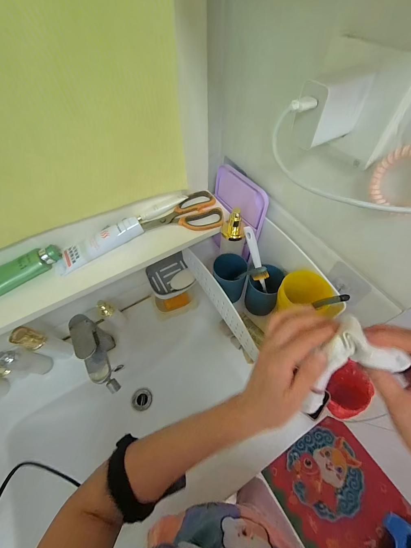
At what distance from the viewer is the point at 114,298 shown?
630 millimetres

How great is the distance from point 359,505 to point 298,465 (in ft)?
0.817

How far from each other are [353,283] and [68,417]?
73.6 cm

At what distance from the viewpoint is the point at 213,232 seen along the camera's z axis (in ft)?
1.432

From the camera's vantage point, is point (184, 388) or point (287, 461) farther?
point (287, 461)

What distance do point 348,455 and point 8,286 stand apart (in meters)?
1.444

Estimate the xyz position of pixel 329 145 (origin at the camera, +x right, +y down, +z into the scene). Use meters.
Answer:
(0.135, -0.140, 0.250)

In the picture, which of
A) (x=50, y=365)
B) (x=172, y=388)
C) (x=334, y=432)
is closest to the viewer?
(x=50, y=365)

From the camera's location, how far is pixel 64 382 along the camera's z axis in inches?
24.00

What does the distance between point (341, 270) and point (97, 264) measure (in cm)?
38.1

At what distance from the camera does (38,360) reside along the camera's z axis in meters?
0.561

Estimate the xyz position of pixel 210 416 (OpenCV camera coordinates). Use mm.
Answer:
(6, 172, 277)

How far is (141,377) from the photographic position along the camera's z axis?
0.722m

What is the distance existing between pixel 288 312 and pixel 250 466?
1.432ft

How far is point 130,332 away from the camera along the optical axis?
0.687m

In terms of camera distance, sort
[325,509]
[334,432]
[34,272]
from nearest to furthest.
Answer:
[34,272] < [325,509] < [334,432]

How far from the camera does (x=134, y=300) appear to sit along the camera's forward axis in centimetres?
67.8

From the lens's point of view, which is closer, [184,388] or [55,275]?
[55,275]

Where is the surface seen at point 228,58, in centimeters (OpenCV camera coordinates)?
(3.4, -32.3, 34.3)

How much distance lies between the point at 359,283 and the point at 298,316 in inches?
4.59

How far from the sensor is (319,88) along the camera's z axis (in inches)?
7.11

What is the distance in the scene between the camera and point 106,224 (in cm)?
40.8

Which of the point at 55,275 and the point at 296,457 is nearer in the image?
the point at 55,275
